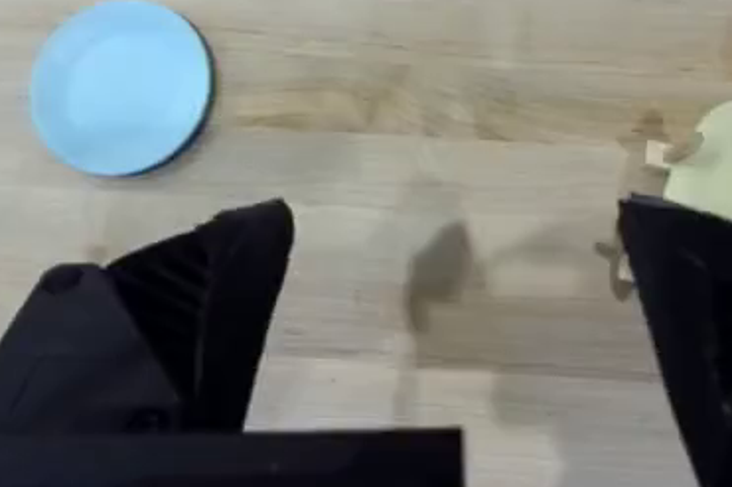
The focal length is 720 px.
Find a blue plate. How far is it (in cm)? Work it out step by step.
Position in the image: (123, 71)
Edges: (32, 87), (212, 87)
Apparent size = 212 - 32 = 180 px
Physical size ≈ 11.7 cm
Distance = focal length * physical size / apparent size = 720 * 11.7 / 180 = 46.8 cm
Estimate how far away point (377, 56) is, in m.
0.456
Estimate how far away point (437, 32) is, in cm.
45.7
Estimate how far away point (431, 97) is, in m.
0.450
